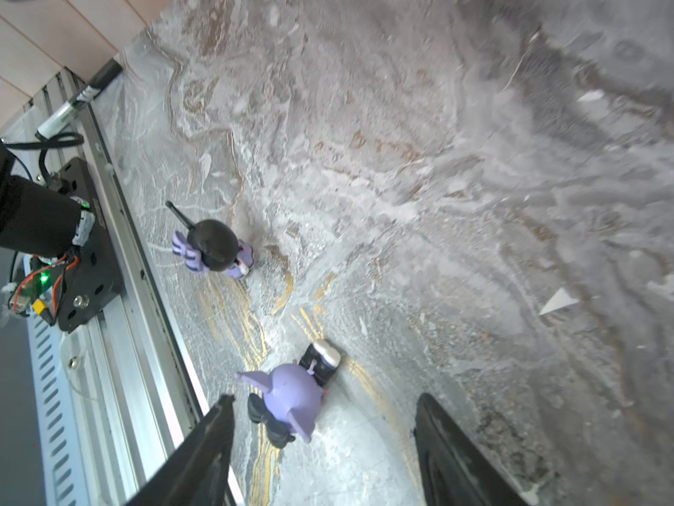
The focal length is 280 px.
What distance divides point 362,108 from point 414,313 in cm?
16.6

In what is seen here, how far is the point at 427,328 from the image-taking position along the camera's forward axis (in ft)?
0.589

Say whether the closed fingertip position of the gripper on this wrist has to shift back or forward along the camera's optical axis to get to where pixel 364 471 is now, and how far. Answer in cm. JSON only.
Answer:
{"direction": "forward", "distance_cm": 7.1}

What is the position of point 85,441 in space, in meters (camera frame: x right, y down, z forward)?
(-0.204, 0.142, 0.223)

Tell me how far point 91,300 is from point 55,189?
6.15 inches

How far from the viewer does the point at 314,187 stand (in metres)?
0.233

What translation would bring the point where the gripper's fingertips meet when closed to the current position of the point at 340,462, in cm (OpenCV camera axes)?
(0.4, 6.8, 7.6)

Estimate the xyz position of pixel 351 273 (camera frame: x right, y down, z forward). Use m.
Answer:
(0.010, 0.013, 0.204)

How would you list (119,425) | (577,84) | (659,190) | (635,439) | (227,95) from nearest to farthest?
(635,439), (659,190), (577,84), (119,425), (227,95)

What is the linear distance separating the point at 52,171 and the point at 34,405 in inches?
10.48

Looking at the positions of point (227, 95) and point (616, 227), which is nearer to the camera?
point (616, 227)

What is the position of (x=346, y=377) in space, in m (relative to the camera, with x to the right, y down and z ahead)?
(0.005, 0.075, 0.185)

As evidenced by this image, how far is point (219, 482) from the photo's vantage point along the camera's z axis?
2.44 inches

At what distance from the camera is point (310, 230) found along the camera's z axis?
0.733 ft

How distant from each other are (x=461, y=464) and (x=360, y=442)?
120mm

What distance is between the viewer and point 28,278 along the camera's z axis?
27.5cm

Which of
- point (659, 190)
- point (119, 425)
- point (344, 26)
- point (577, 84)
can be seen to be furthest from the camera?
point (344, 26)

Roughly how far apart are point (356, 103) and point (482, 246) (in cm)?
15.3

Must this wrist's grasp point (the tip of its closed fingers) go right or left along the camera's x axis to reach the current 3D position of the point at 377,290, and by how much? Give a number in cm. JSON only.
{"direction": "right", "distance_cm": 3.0}

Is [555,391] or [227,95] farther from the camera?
[227,95]

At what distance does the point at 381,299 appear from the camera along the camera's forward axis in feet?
0.632

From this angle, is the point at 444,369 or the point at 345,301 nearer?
the point at 444,369

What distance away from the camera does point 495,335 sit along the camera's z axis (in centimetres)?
16.8

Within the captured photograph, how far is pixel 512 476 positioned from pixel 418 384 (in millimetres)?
58

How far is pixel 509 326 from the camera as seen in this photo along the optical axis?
0.168 m

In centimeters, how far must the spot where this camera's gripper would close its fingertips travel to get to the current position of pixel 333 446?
10.0

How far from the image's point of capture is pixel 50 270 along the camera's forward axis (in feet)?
0.902
